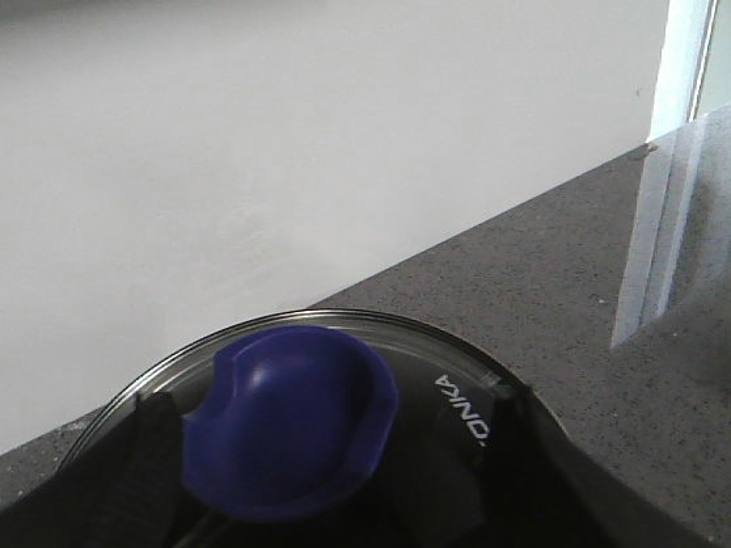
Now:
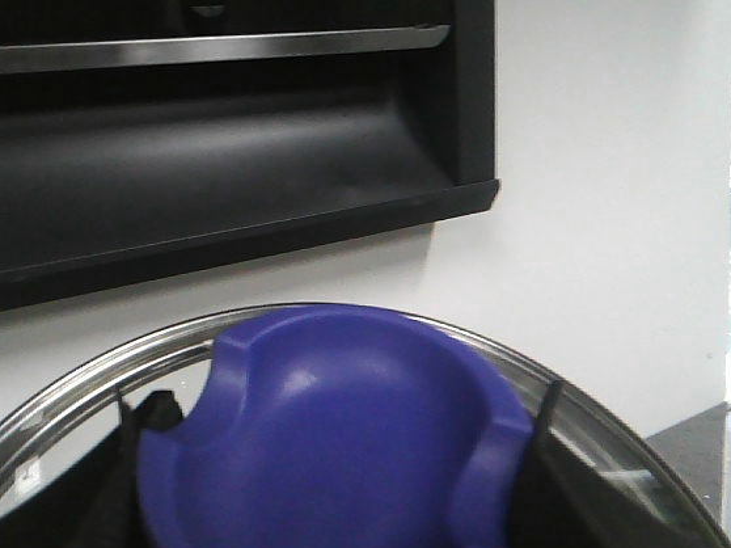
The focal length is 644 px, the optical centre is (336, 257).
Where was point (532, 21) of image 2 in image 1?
out of view
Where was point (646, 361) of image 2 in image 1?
[577, 96]
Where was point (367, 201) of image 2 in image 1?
out of view
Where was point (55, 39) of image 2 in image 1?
out of view
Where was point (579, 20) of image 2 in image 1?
out of view
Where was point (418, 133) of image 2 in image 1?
out of view
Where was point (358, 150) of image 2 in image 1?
out of view
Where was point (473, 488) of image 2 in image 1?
moved
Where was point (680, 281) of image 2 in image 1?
[624, 1]
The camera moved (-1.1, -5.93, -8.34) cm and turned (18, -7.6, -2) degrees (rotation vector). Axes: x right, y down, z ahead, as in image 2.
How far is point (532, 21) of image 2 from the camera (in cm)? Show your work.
In image 1: out of view, so can't triangulate
Estimated depth ≈ 53.8 cm
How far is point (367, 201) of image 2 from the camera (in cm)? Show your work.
In image 1: out of view, so can't triangulate
Estimated depth ≈ 43.9 cm
